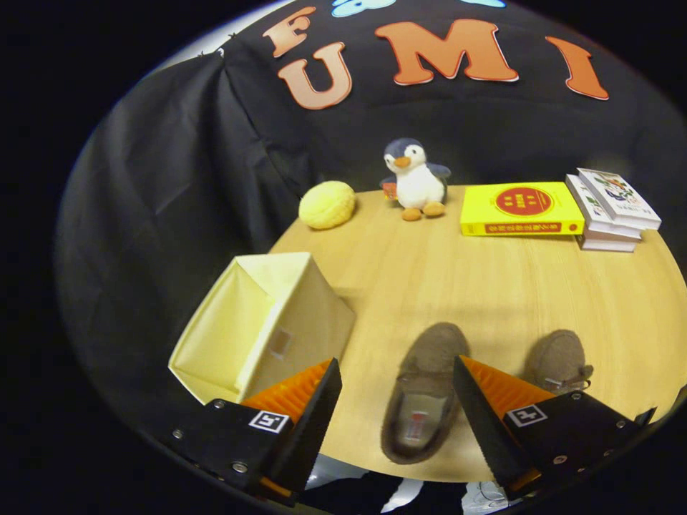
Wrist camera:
> At what distance from the camera does the yellow book at <521, 209> appear? Report lengths in centimetres. Leave out the unit.
37.1
> What distance is there between the plush penguin at <416, 179> and the round wooden tabletop at <499, 294>? Report lengths in centimetres. Leave out the unit.
36.1
> Tell me the distance from the viewpoint to the yellow ball at <328, 204>. Report lengths in centimetres. Leave out the unit.
63.7
> Which is the more distant of the plush penguin at <416, 179> and the round wooden tabletop at <499, 294>?
plush penguin
